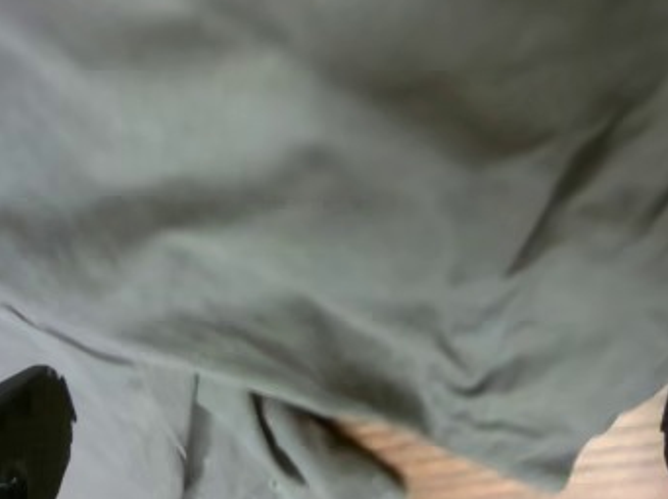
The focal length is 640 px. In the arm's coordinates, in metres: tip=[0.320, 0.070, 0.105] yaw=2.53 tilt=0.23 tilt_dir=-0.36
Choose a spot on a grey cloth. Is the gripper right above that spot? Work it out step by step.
Grey cloth: at (290, 122)
Going straight down, the gripper lands at: (451, 115)
Error right in the image ≈ -0.052 m
Error up in the image ≈ -0.008 m
Image right, in the arm's axes = (cos(yaw), sin(yaw)) = (cos(2.53), sin(2.53)) = (-0.819, 0.574)
Image up, in the arm's axes = (-sin(yaw), cos(yaw)) = (-0.574, -0.819)
Move = error right × image right + error up × image up = -0.052 × (-0.819, 0.574) + (-0.008) × (-0.574, -0.819) = (0.047, -0.023) m
New position = tip + move = (0.320, 0.070) + (0.047, -0.023) = (0.367, 0.047) m
Length of the move = √(0.047² + (-0.023)²) = 0.052 m
Lined up (within 0.02 m)? 0.052 ≥ 0.02, so no
